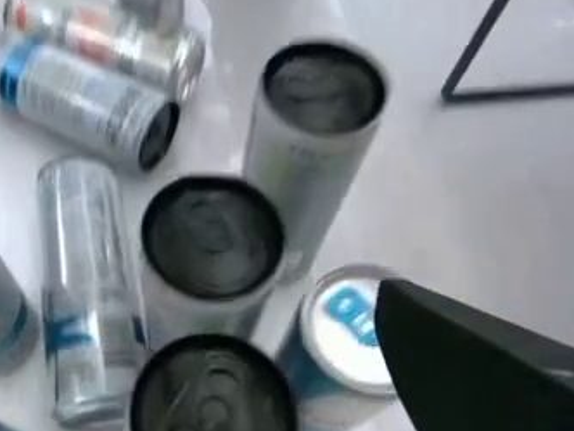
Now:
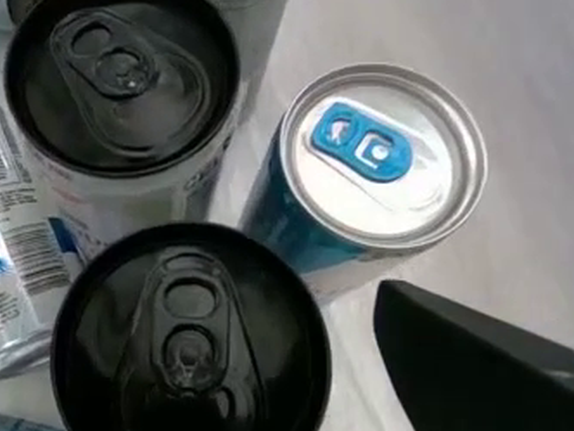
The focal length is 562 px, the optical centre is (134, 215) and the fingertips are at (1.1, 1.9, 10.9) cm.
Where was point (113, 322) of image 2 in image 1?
[168, 389]
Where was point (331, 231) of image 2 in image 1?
[327, 370]
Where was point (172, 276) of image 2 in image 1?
[213, 365]
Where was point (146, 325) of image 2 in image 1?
[193, 393]
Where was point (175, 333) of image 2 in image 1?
[208, 400]
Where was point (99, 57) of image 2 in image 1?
[202, 223]
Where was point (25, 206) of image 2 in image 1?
[118, 303]
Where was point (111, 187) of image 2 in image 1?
[189, 304]
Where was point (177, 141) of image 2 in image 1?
[236, 285]
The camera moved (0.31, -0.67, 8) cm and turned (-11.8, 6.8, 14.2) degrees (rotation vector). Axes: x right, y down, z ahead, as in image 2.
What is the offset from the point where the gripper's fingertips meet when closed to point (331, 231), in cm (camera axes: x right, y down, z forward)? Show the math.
Same point in image 1: (327, 370)
Lens distortion: small
With the camera's turn undone = (327, 370) rotated by (11.8, -6.8, -14.2) degrees = (268, 208)
Shift in x = 268 − 331 = -63 px
Pixels from centre = 268 − 134 = 134 px
Depth = (focal length × move right − pixels from centre × move ahead) / shift = (562 × 0.31 − 134 × 8) / (-63) = (174.22 − 1072) / (-63) = -897.78 / (-63) = 14.3 cm
Right of the camera = (x − centre x) × depth / focal length = (331 − 134) × 14.3 / 562 = 5.0 cm
Down from the camera = (y − centre y) × depth / focal length = (231 − 215) × 14.3 / 562 = 0.4 cm
From the fingertips = (right, down, depth) − fingertips = (5.0, 0.4, 14.3) − (1.1, 1.9, 10.9) = (3.9, -1.5, 3.4) cm
Between the fingers? no
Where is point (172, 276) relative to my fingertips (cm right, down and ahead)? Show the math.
Same point in image 1: (213, 365)
Lens distortion: small
With the camera's turn undone = (213, 365) rotated by (11.8, -6.8, -14.2) degrees = (164, 231)
Shift in y = 231 − 276 = -45 px
Pixels from centre = 231 − 215 = 16 px
Depth = (focal length × move down − pixels from centre × move ahead) / shift = (562 × (-0.67) − 16 × 8) / (-45) = (-376.54 − 128) / (-45) = -504.54 / (-45) = 11.2 cm
Right of the camera = (x − centre x) × depth / focal length = (172 − 134) × 11.2 / 562 = 0.8 cm
Down from the camera = (y − centre y) × depth / focal length = (276 − 215) × 11.2 / 562 = 1.2 cm
From the fingertips = (right, down, depth) − fingertips = (0.8, 1.2, 11.2) − (1.1, 1.9, 10.9) = (-0.3, -0.7, 0.3) cm
Between the fingers? yes
